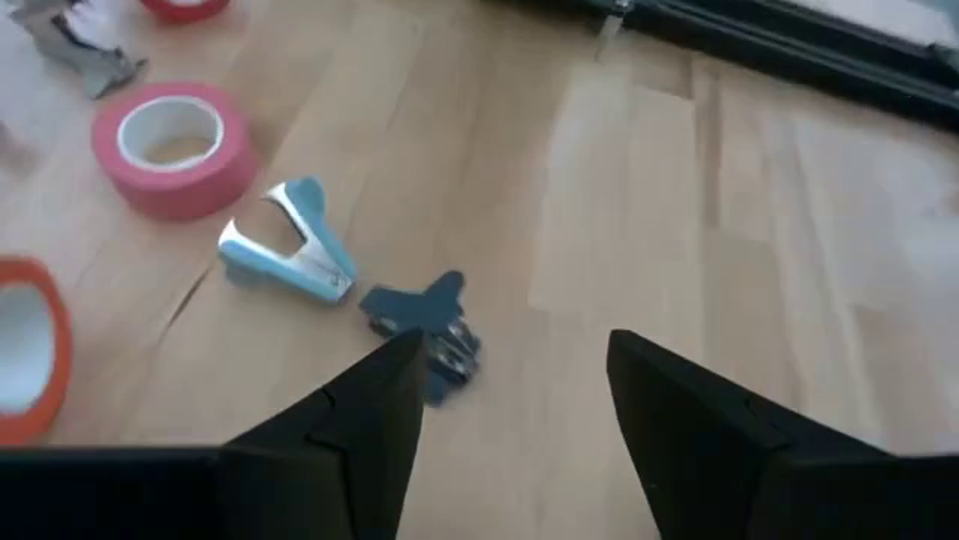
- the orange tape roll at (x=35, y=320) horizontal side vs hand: Left.
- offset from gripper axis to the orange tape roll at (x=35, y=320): Left 0.173m, then down 0.023m.
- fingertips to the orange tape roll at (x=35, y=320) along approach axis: 0.063m.
